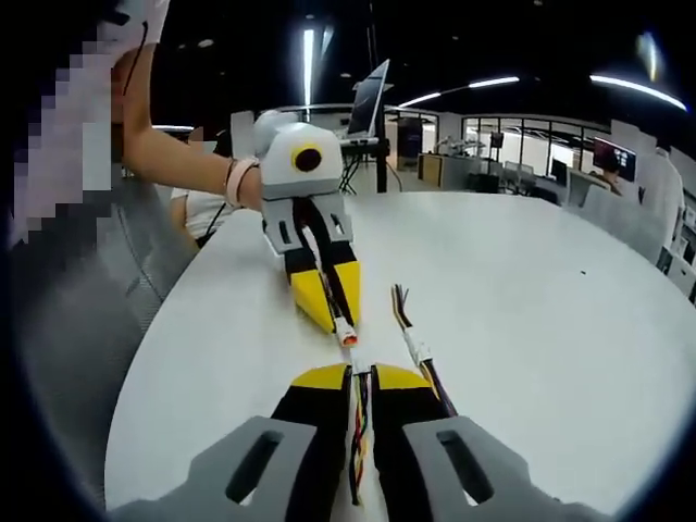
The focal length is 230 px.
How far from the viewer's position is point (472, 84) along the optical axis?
3064mm

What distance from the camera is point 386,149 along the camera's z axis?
0.671m

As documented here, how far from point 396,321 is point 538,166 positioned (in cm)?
522.6

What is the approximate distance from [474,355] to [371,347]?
81 millimetres

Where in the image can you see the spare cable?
[418, 350]

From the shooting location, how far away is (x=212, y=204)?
724 mm

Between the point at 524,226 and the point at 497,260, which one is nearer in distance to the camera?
the point at 497,260

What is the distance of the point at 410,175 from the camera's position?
4.794 metres

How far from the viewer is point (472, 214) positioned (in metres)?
0.463

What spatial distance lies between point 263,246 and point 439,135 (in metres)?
6.103

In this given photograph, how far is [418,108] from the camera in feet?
15.643

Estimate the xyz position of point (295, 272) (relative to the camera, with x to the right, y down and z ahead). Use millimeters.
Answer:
(-45, 5, 167)

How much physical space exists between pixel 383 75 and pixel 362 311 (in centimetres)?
59.8

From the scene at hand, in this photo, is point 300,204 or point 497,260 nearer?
point 300,204

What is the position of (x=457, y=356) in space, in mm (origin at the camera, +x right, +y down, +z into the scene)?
(76, 68, 151)

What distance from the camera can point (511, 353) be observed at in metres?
0.144

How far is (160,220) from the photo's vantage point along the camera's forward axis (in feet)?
0.829

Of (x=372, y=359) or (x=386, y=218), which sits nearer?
(x=372, y=359)
